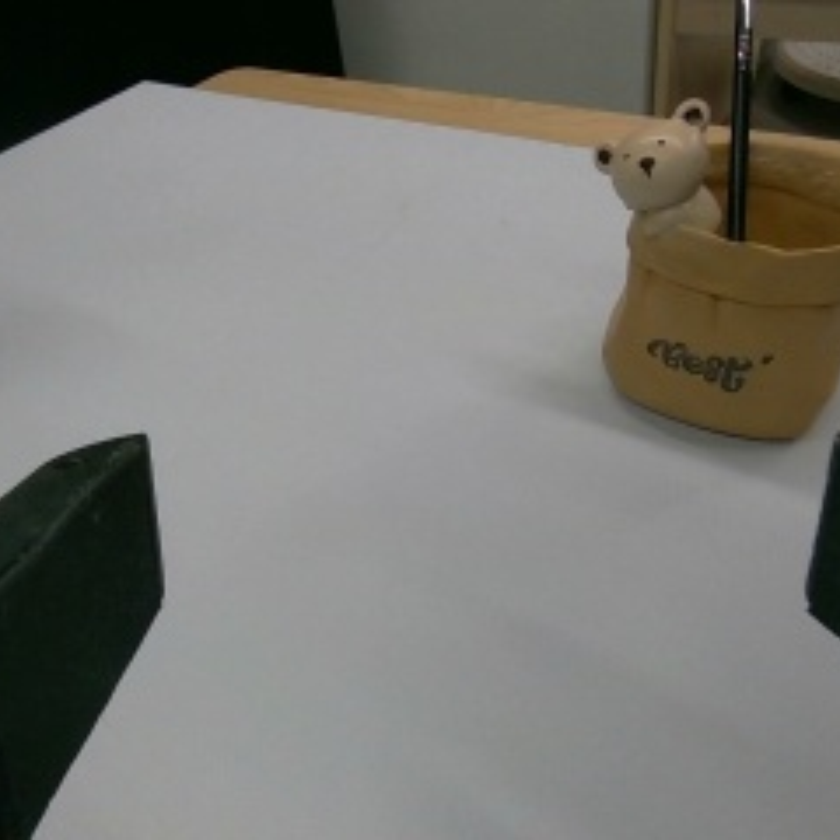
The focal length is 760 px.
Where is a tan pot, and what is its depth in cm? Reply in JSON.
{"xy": [740, 316], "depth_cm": 22.7}
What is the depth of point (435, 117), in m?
0.553
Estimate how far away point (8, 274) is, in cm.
43.2
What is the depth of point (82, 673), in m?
0.075
